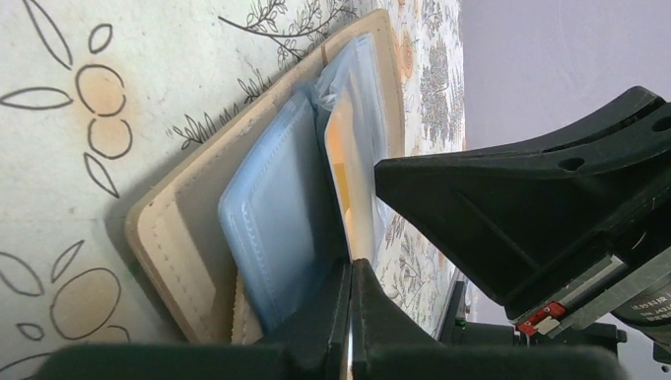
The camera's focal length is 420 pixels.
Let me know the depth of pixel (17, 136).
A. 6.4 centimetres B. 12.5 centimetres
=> A. 6.4 centimetres
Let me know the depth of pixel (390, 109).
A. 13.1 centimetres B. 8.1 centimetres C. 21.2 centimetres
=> C. 21.2 centimetres
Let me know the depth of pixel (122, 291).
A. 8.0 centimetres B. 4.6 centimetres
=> A. 8.0 centimetres
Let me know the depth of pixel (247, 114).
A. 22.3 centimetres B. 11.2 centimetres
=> B. 11.2 centimetres
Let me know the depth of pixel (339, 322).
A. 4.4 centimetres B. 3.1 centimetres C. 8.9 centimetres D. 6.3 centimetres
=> C. 8.9 centimetres
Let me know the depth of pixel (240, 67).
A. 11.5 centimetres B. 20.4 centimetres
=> A. 11.5 centimetres
